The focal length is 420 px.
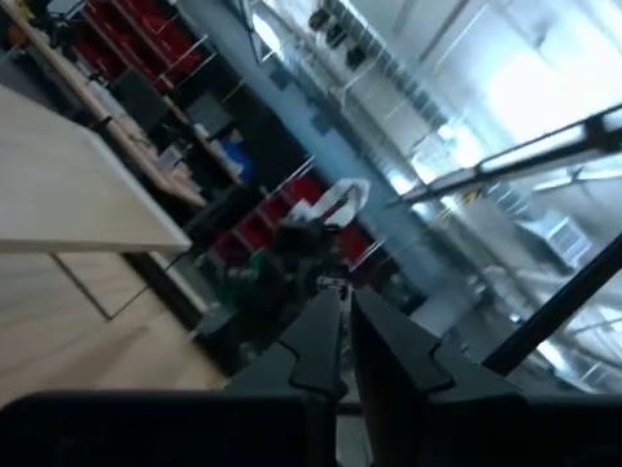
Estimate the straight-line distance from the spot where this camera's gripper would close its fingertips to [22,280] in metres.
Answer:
0.478

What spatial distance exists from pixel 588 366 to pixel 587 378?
0.108 m

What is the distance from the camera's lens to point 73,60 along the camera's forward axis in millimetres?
2305

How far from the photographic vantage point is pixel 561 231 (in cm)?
348.7

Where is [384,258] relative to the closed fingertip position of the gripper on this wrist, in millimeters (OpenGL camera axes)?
(707, -228, -4017)

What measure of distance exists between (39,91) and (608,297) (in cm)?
453.0

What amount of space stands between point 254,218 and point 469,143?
2.052 metres

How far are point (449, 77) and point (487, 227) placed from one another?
1.462m

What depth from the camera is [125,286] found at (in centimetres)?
66.1

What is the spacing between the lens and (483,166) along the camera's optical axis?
296.2 cm

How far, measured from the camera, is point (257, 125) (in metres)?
4.121

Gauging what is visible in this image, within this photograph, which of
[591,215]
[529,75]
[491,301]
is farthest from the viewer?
[491,301]

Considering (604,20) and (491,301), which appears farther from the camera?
(491,301)

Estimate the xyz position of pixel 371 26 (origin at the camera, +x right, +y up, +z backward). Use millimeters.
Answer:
(561, 1929, -3917)

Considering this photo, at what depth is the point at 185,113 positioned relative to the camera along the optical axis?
4054 mm

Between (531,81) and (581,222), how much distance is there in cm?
131.1

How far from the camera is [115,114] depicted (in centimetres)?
222.8

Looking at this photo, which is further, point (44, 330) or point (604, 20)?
point (604, 20)

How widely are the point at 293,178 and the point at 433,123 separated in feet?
4.644

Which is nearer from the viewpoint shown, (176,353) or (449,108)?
(176,353)

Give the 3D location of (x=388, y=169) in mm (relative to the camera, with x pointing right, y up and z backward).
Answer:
(755, 629, -4130)

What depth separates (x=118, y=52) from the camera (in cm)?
385.1

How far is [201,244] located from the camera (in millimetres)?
3815

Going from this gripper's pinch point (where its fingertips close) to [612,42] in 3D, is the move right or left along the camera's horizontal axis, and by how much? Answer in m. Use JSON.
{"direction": "right", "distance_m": 1.554}

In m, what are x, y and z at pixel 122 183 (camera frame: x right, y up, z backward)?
(-0.215, 0.057, -0.477)

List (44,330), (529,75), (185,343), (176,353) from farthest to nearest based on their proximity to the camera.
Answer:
(529,75) → (185,343) → (176,353) → (44,330)

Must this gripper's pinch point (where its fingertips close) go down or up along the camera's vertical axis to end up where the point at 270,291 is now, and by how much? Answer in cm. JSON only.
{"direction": "down", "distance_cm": 6.5}
